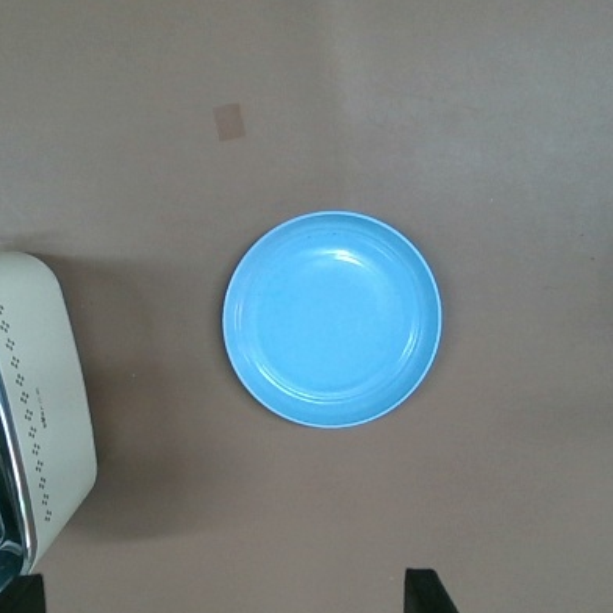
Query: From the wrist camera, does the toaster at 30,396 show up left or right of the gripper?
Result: Horizontally, the toaster at 30,396 is offset from the gripper to the left.
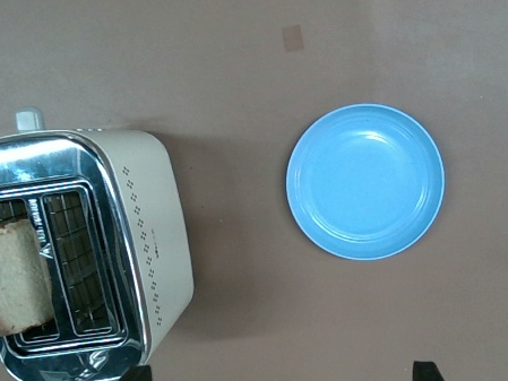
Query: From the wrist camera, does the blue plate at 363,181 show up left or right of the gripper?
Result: Horizontally, the blue plate at 363,181 is offset from the gripper to the right.
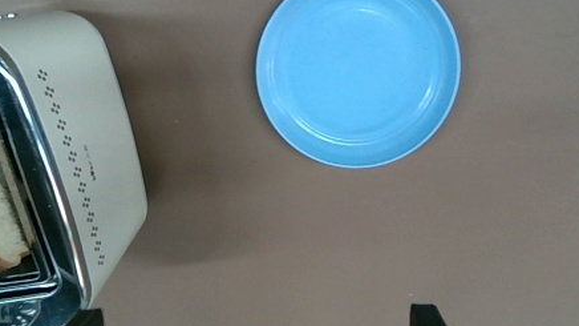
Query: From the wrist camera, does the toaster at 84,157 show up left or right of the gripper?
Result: Horizontally, the toaster at 84,157 is offset from the gripper to the left.
